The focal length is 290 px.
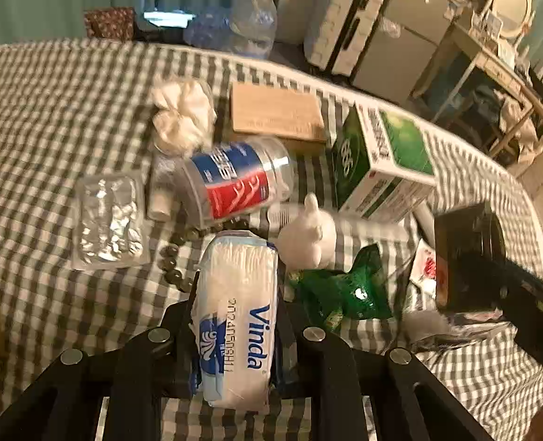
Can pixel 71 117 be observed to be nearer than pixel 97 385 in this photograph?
No

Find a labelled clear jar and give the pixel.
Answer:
[238, 182]

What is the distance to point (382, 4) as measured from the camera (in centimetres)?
109.4

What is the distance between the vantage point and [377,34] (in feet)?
3.984

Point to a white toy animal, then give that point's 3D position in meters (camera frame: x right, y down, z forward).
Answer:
(307, 233), at (0.026, 0.009, 0.210)

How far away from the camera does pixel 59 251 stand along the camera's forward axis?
0.196 meters

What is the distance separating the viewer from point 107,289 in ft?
0.636

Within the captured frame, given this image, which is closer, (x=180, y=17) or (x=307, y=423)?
(x=307, y=423)

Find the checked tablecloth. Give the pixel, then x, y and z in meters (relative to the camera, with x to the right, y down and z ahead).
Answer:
[56, 129], at (-0.232, -0.099, 0.240)

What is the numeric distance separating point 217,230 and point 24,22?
3.433 feet

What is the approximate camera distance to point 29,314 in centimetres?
16.3

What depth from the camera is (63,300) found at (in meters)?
0.177

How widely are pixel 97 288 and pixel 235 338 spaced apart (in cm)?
17.2

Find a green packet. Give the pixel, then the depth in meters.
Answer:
(342, 289), 0.213 meters

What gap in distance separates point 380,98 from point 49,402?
6.183 feet

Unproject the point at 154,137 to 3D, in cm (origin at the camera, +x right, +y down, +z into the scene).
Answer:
(-11.8, -8.5, 26.7)

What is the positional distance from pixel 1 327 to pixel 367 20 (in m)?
1.666

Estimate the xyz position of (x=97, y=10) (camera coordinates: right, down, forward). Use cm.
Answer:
(-87.1, -110.5, 99.8)

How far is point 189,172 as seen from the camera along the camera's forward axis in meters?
0.200

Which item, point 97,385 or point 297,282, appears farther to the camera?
point 297,282

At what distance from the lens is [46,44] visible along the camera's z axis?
0.270m
